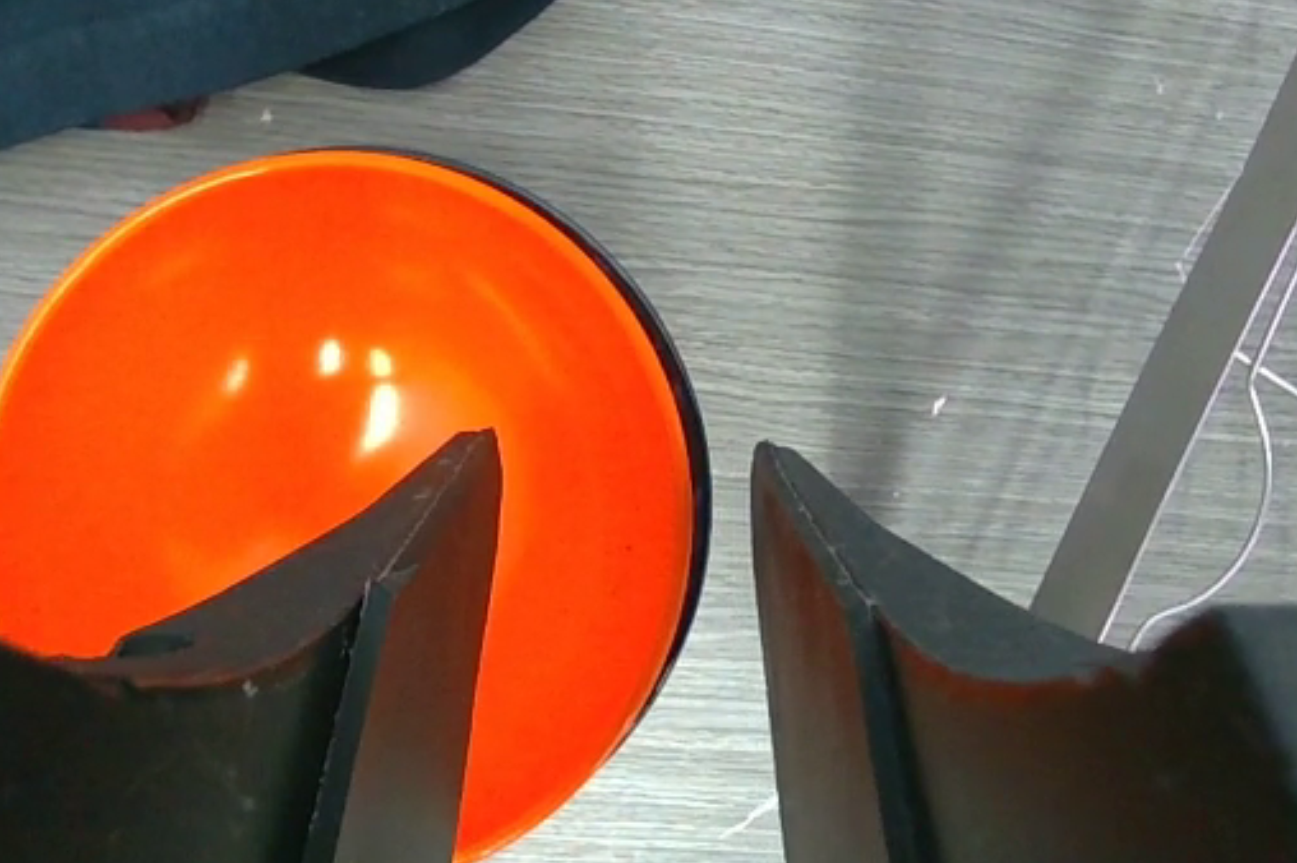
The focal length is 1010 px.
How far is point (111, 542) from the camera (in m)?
0.164
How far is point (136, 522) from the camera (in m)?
0.166
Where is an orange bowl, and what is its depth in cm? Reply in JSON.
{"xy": [246, 363], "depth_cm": 16.9}
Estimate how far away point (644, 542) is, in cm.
15.7
